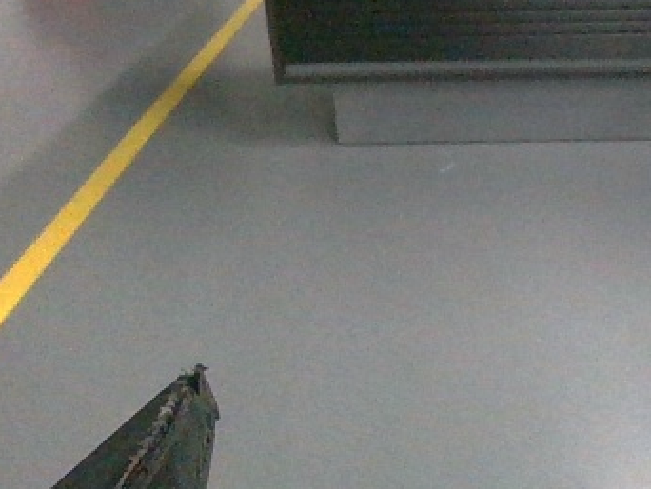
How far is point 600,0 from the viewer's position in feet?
3.918

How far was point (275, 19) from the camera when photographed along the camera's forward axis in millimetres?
1327

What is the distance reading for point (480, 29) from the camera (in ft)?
4.120

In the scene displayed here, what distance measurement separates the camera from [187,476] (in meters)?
0.095

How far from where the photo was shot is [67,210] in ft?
4.937

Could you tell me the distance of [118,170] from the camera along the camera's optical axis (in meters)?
1.632

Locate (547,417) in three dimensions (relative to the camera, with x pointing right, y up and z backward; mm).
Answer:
(259, -204, -872)

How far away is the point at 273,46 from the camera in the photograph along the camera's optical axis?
1354 millimetres

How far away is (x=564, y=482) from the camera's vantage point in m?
0.794

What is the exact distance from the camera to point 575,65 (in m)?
1.268
